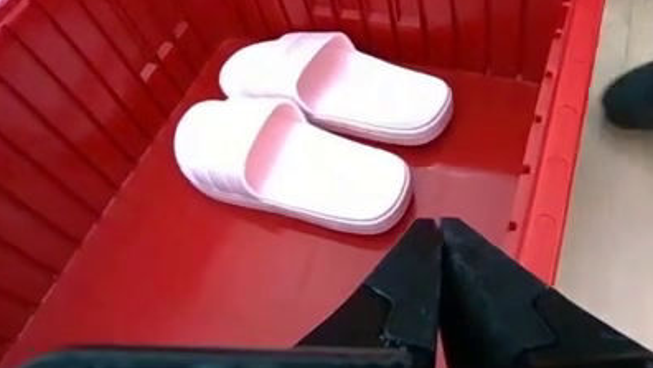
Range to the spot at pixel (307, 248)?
The spot at pixel (307, 248) sits about 0.487 m away.

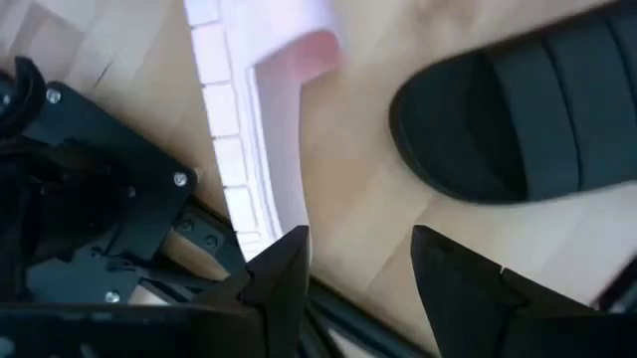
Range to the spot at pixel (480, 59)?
The spot at pixel (480, 59) sits about 0.188 m away.

